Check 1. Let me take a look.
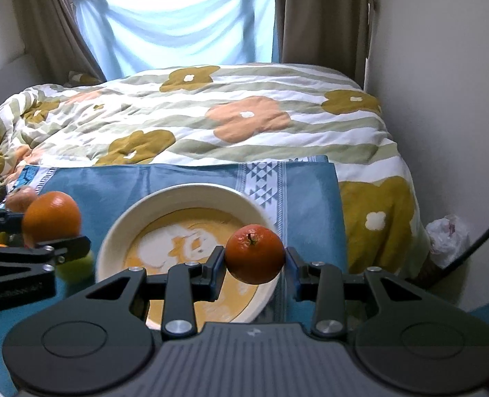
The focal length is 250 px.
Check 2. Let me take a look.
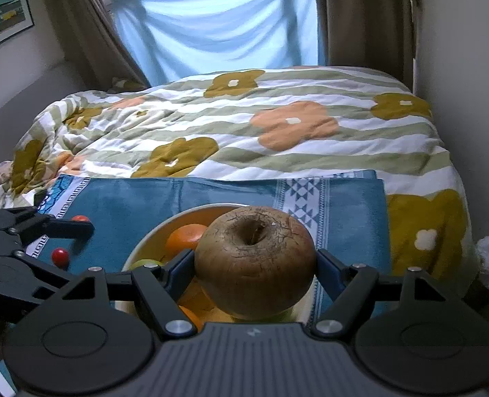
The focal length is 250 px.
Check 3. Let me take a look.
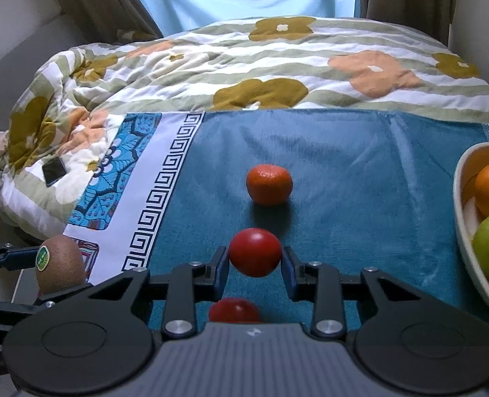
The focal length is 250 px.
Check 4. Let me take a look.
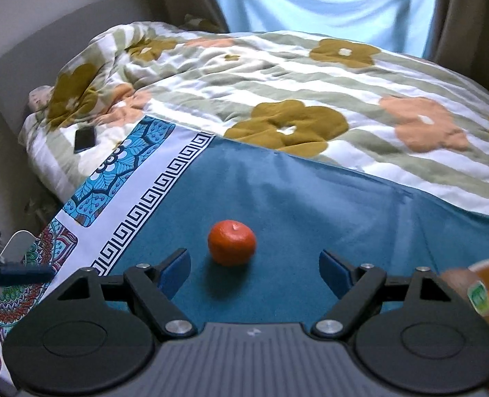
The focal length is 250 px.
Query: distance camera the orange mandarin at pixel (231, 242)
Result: About 19.0 cm from the camera.
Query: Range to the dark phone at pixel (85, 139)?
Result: It's roughly 70.4 cm from the lens.
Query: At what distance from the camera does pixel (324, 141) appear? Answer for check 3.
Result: Roughly 25.3 cm.
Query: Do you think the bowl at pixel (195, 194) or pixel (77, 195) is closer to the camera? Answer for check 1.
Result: The nearer one is the bowl at pixel (195, 194).
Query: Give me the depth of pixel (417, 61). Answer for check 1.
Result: 67.6 cm, roughly.
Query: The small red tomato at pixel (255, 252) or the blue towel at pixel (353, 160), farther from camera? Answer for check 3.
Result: The blue towel is further away.
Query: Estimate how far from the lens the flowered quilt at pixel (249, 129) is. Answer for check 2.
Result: Depth: 80.3 cm.
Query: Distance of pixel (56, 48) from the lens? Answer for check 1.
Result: 117.5 cm or so.
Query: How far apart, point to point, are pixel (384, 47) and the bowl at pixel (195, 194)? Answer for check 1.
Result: approx 113.9 cm
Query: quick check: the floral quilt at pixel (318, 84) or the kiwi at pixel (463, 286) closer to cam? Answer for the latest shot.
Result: The kiwi is nearer.
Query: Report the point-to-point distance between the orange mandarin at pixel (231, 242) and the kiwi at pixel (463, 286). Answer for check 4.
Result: About 16.3 cm apart.
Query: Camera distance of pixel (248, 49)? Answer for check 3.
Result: Roughly 82.7 cm.
